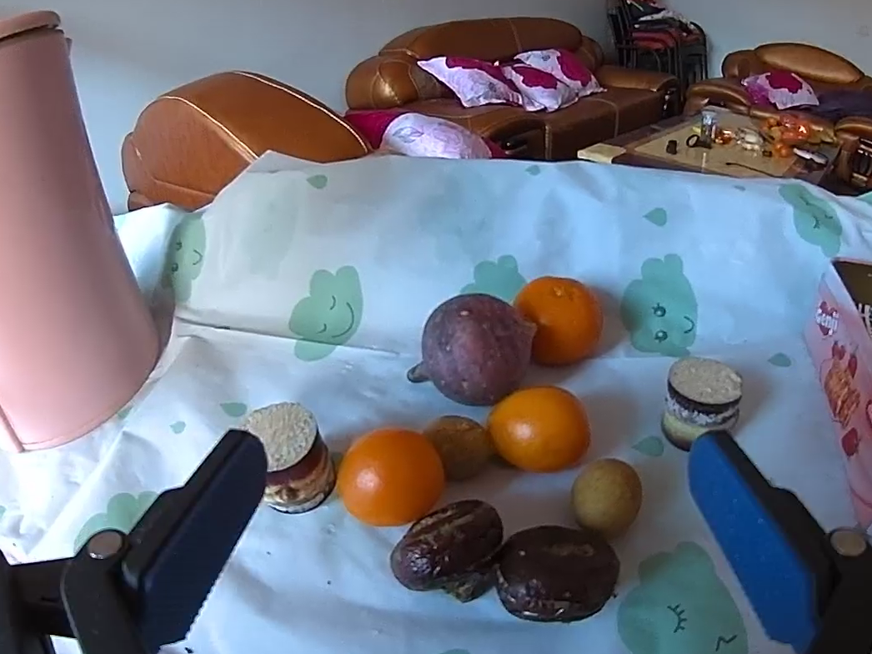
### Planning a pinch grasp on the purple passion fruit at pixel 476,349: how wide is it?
4.8 cm

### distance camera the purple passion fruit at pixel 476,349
20.8 cm

